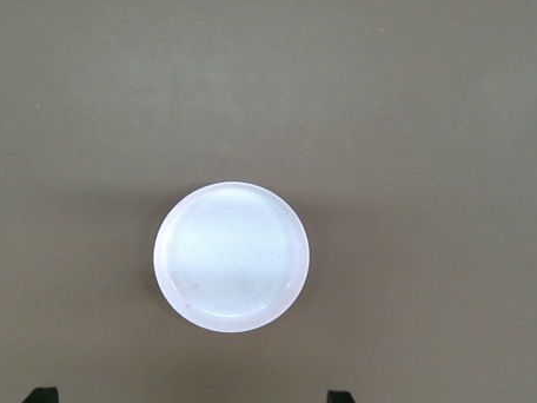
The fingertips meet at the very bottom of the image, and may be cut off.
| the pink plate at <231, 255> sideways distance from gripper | 2.0cm to the right |
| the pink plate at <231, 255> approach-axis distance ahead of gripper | 39.1cm |
